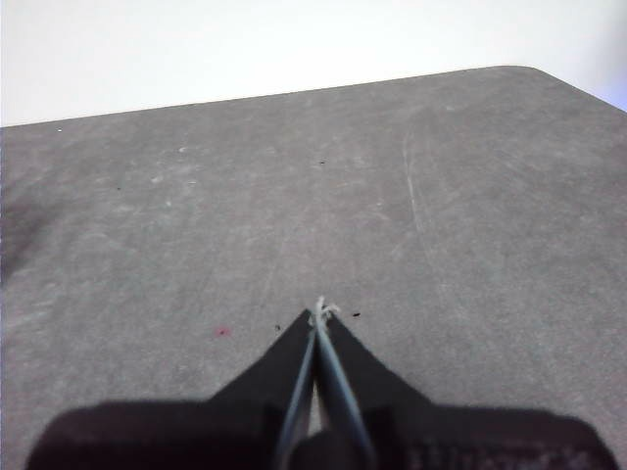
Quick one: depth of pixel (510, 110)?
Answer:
~22.9 in
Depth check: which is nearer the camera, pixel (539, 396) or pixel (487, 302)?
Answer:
Pixel (539, 396)
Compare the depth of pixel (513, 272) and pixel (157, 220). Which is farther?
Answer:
Pixel (157, 220)
